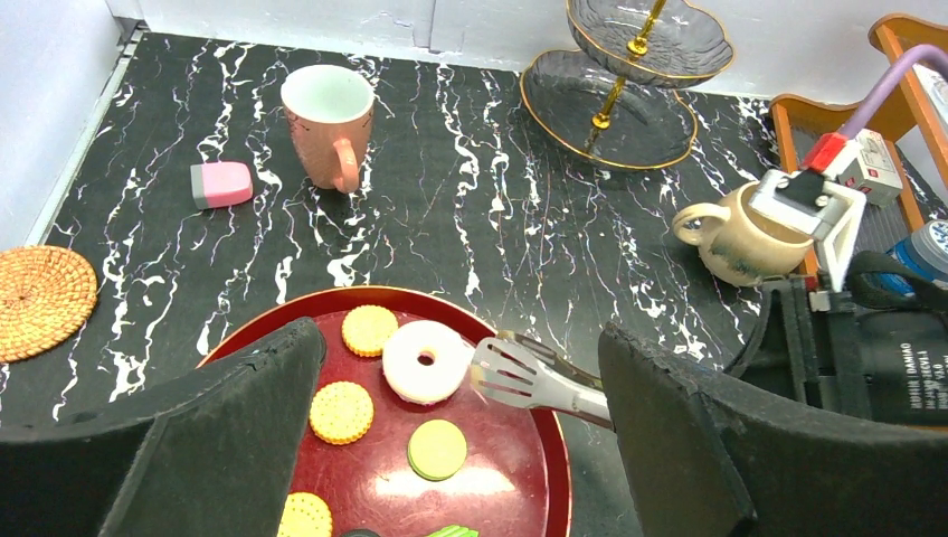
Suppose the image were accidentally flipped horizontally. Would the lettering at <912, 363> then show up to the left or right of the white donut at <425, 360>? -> left
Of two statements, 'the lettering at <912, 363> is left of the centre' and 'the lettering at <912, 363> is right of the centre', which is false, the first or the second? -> the first
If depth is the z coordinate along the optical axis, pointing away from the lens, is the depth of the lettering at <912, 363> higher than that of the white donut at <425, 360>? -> no
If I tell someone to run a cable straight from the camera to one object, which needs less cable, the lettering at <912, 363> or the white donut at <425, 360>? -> the lettering
